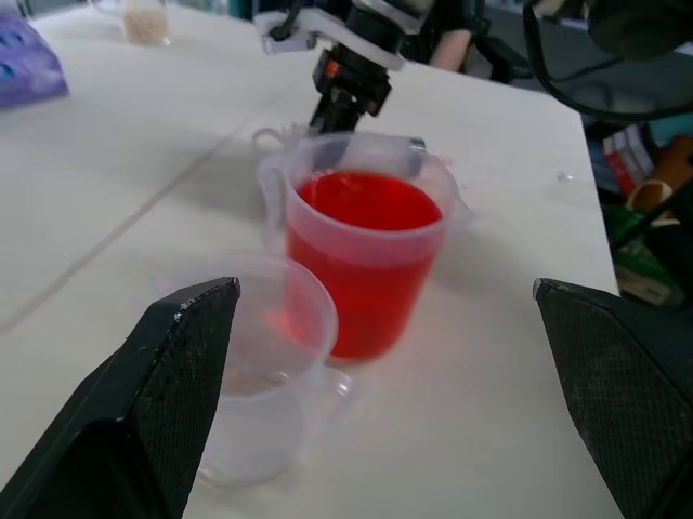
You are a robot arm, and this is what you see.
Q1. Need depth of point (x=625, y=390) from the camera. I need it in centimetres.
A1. About 6.8 centimetres.

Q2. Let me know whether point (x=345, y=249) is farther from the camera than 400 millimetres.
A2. No

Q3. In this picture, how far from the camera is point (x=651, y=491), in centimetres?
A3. Around 6.2 centimetres.

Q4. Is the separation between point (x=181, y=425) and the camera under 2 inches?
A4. No

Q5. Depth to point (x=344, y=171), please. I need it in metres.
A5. It's about 0.256 metres away.

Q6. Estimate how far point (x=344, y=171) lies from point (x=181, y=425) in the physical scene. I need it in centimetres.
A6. About 20.6 centimetres, straight-line.

